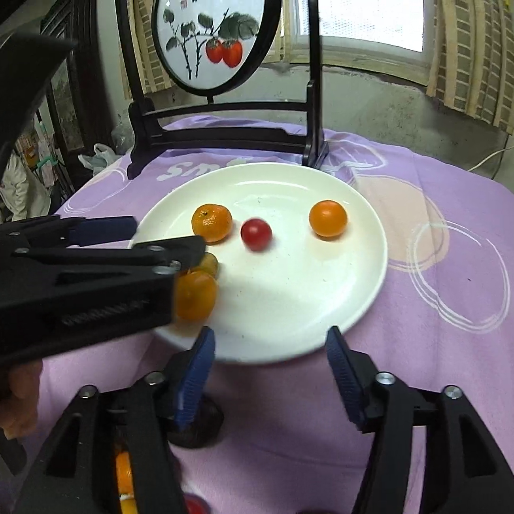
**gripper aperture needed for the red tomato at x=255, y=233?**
It's about 0.03m across.

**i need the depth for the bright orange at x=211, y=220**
0.23m from the camera.

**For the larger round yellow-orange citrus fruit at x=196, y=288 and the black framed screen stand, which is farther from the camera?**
The black framed screen stand is the farther one.

